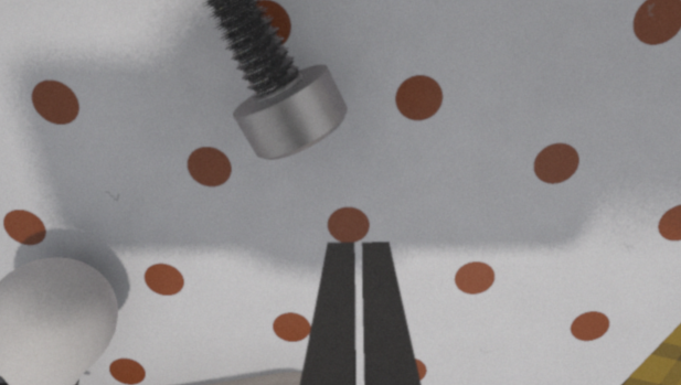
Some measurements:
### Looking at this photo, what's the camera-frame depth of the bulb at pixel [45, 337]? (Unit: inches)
Depth: 4.9 in.

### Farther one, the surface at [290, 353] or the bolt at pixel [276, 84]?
the surface at [290, 353]

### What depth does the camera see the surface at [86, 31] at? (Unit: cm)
Maybe 11.8 cm.

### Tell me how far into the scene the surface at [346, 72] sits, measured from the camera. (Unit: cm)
It's about 12.1 cm away.

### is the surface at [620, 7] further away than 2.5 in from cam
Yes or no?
Yes

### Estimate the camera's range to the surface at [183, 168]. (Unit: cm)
Roughly 13.4 cm from the viewpoint.

